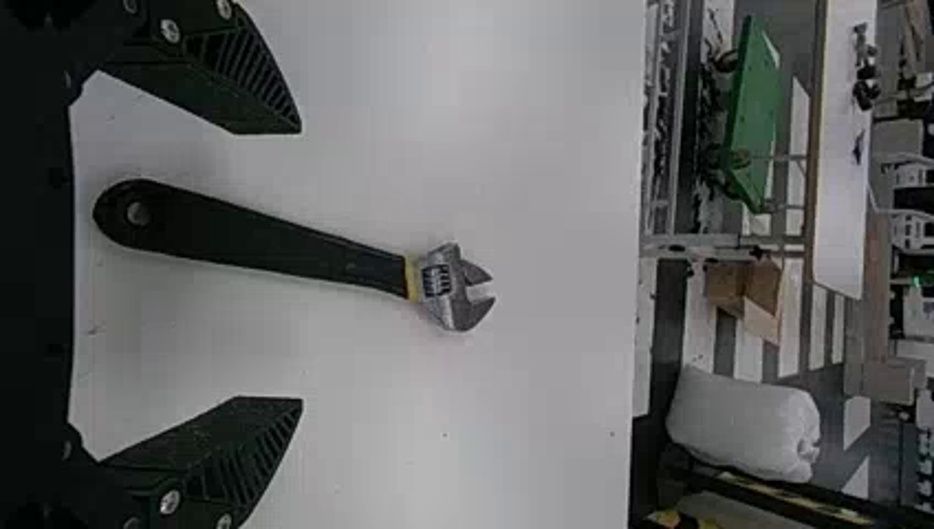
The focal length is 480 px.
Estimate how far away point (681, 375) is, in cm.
221.3
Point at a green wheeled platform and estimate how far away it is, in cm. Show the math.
Position in the image: (756, 117)
Opposite edges: (741, 202), (764, 31)
Span in the image = √((764 - 741)² + (202 - 31)²) = 173 px
Actual span ≈ 90.6 cm
Depth = focal length × actual span / span in the image = 480 × 90.6 / 173 = 251.4 cm
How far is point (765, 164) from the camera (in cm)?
235.5
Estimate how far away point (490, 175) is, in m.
0.30
